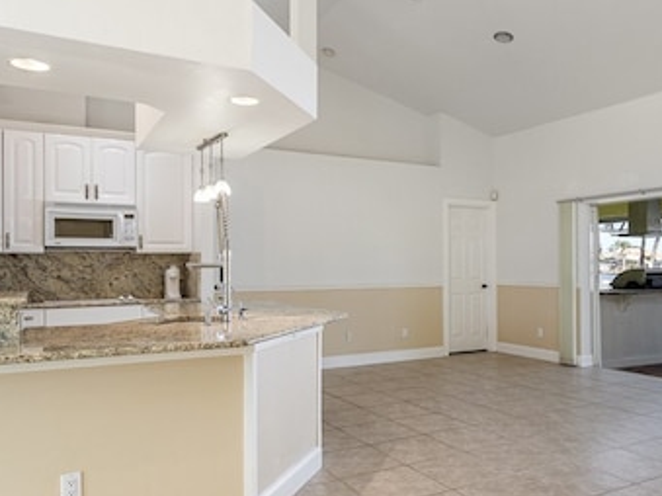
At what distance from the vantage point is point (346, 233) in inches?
269

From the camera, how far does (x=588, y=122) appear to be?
6.31 m

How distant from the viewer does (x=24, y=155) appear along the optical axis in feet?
16.6

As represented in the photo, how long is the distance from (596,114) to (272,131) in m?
4.42

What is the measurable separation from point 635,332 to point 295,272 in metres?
4.41

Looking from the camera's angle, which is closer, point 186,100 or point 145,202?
point 186,100

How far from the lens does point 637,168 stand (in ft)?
18.8

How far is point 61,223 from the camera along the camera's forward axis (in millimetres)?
5117

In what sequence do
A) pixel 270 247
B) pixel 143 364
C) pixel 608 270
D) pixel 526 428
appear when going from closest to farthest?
pixel 143 364 < pixel 526 428 < pixel 270 247 < pixel 608 270

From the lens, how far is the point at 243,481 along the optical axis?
8.32ft

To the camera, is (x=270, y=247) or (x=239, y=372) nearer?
(x=239, y=372)

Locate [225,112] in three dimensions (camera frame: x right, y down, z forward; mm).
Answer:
(-546, -712, 3101)

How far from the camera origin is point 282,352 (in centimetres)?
289

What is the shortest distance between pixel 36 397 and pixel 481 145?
6653 mm

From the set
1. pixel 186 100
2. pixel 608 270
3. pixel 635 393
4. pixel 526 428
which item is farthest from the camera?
pixel 608 270

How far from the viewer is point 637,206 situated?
25.0ft

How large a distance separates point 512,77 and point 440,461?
4.45 m

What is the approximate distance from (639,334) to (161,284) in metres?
5.85

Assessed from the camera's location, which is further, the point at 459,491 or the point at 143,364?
the point at 459,491

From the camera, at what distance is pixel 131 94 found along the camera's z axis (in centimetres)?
282

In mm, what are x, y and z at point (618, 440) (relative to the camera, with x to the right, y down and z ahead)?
(2030, 1358, 3694)

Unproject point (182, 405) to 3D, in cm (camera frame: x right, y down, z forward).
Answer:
(-63, 69, 244)

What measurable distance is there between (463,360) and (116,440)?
5356mm
